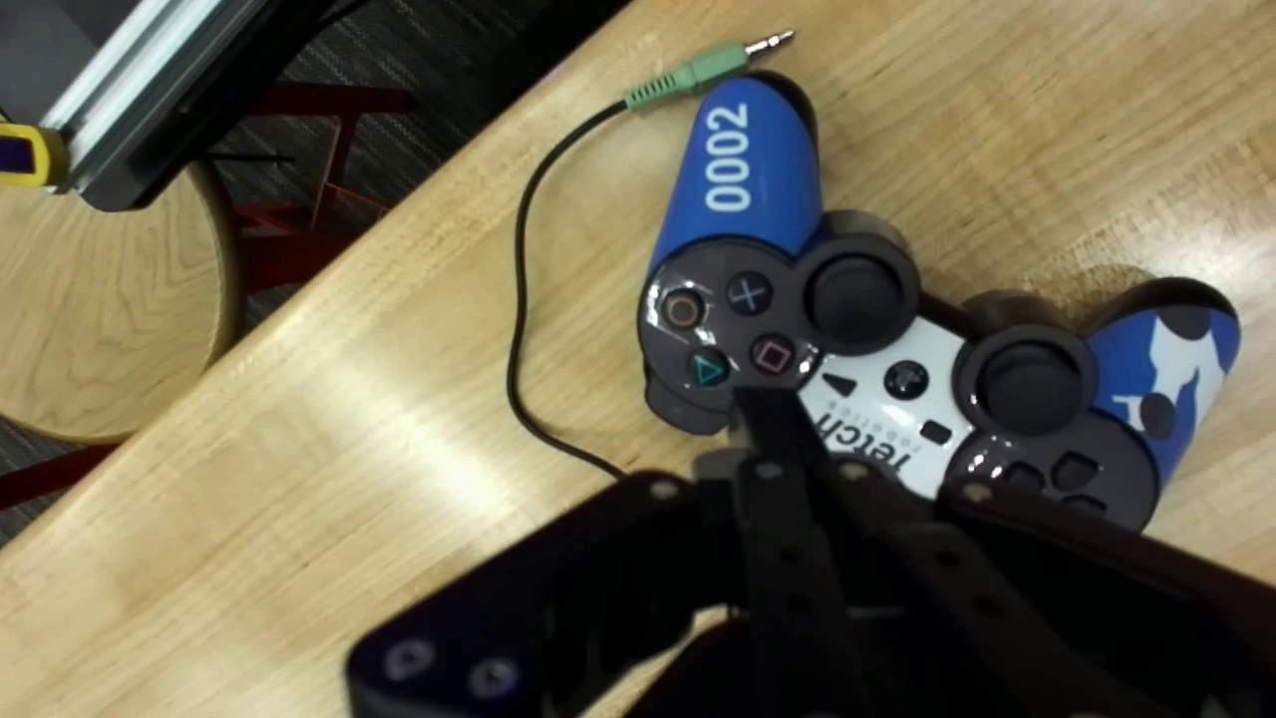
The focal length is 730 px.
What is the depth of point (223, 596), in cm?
28.5
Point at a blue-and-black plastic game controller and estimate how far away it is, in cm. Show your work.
Position in the image: (1025, 400)
Edge pixels: (665, 220), (1174, 470)
Apparent size = √((1174 − 665)² + (470 − 220)²) = 567 px
Physical size ≈ 13.4 cm
Depth = focal length × physical size / apparent size = 730 × 13.4 / 567 = 17.3 cm
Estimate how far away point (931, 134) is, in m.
0.207
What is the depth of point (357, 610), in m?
0.279
